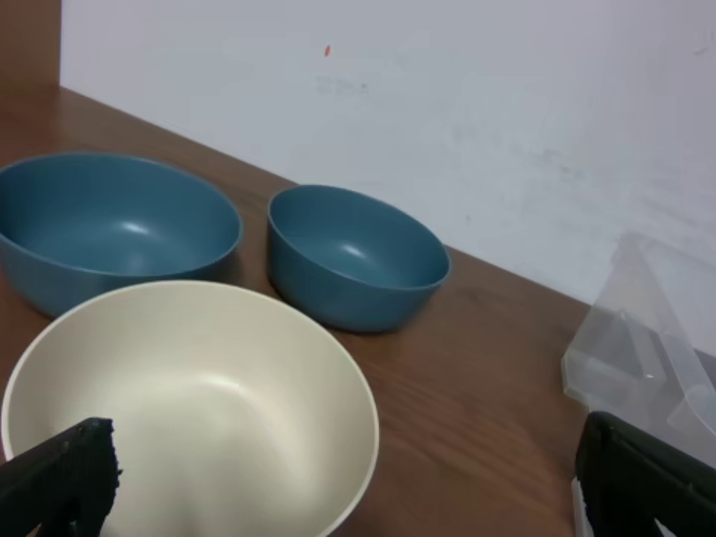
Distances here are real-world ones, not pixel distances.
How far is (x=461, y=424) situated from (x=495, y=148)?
0.33 meters

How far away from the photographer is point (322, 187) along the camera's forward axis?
1.551 feet

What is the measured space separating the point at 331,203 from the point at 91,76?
40.3 centimetres

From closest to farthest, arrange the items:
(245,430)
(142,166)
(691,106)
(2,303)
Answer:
(245,430) < (2,303) < (142,166) < (691,106)

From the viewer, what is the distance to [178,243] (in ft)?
1.32

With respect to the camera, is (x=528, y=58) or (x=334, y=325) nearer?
(x=334, y=325)

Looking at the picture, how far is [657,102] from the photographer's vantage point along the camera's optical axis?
19.68 inches

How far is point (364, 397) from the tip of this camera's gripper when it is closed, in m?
0.17

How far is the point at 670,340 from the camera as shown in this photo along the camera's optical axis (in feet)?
0.85

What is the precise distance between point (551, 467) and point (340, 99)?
0.43m

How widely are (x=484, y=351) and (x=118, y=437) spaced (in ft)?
1.03

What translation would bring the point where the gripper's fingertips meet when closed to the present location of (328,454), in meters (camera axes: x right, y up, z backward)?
(-0.011, -0.067, -0.167)

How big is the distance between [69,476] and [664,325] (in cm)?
29.1

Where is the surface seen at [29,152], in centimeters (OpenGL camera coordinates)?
(-33.4, 11.7, -47.4)

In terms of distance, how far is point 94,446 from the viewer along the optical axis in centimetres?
8.6

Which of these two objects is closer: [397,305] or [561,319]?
[397,305]

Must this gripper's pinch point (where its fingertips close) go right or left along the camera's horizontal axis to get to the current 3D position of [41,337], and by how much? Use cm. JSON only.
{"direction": "left", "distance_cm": 14.7}

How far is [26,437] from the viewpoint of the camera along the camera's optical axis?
7.63 inches

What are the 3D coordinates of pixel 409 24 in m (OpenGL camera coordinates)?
(0.054, 0.259, -0.515)

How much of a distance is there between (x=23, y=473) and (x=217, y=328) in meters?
0.23

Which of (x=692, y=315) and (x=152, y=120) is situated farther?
(x=152, y=120)

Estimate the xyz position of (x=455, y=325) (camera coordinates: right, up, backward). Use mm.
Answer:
(93, -55, -469)

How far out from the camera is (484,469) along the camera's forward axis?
13.05 inches

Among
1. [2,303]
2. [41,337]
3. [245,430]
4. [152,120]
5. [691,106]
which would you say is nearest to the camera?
[41,337]

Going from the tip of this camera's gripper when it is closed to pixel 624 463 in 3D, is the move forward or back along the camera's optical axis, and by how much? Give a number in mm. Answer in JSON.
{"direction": "back", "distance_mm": 20}

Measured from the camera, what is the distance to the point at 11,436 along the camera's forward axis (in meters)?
0.18

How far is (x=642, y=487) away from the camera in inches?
2.78
